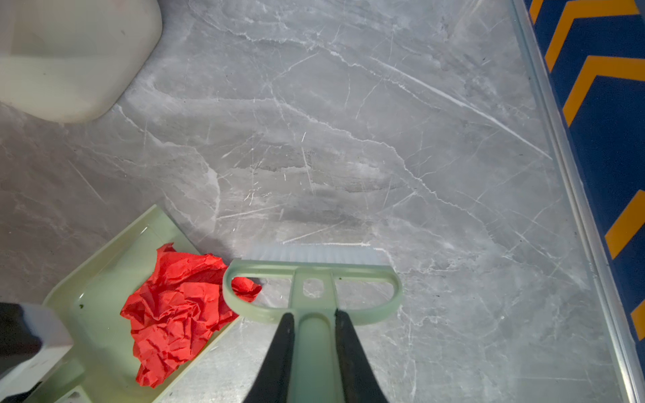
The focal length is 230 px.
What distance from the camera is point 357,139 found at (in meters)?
0.252

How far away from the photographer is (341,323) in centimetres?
8.0

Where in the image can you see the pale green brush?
[311, 270]

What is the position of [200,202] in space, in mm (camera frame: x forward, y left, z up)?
(233, 117, -8)

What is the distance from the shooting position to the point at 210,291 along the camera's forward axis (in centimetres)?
19.7

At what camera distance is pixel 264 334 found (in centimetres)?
20.7

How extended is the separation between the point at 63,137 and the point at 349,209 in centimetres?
31.7

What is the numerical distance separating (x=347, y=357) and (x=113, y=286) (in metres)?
0.251

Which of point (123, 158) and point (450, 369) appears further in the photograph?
point (123, 158)

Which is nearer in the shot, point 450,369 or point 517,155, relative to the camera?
point 450,369

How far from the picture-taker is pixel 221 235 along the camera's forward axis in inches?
8.91

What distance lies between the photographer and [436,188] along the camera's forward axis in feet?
0.792

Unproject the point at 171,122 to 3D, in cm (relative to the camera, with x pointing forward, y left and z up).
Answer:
(25.2, 15.8, 7.5)

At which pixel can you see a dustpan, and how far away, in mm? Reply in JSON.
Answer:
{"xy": [104, 289], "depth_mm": 213}

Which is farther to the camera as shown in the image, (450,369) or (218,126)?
(218,126)

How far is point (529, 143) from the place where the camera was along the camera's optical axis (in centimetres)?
25.6

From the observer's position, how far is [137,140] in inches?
9.70

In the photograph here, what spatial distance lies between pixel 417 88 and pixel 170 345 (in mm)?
343

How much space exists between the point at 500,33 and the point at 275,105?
0.986 ft
